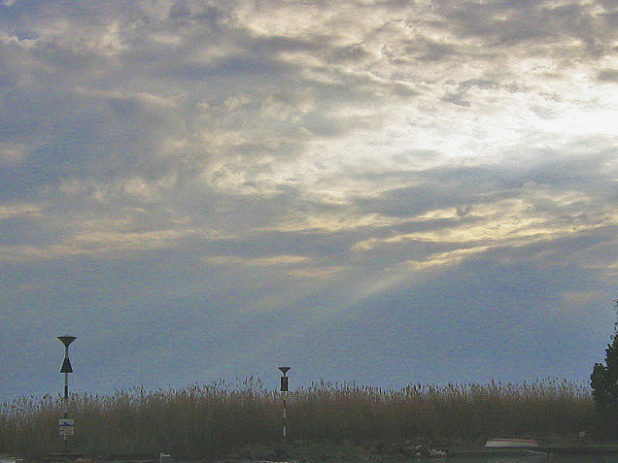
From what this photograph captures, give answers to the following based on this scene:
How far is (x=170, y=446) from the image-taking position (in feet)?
91.9

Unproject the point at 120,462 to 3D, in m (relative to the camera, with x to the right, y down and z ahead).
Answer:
(-4.67, 5.75, 22.54)

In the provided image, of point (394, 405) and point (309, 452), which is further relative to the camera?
point (394, 405)

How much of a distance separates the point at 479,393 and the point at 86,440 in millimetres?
13889

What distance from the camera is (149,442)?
2795 cm

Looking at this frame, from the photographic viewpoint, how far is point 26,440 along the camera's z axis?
3079cm

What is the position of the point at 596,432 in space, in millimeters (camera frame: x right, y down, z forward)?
(9764, 6836, 30389)

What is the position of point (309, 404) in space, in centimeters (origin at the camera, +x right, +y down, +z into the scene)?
(2, 606, 3168)

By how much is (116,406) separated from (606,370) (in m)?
16.6

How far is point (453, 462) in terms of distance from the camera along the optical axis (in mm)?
25002

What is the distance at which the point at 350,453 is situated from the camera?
90.0 ft

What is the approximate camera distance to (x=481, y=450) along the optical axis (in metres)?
27.4

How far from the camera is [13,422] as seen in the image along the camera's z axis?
32275 millimetres

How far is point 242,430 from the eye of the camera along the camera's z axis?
29.7m

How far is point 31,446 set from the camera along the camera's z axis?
2957 centimetres

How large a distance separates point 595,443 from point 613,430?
6.02 feet

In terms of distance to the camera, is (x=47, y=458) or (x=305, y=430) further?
(x=305, y=430)

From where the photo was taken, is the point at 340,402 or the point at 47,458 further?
the point at 340,402

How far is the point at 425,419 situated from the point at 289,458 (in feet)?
23.0

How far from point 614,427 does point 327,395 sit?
991cm

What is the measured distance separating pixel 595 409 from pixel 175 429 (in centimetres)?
1431
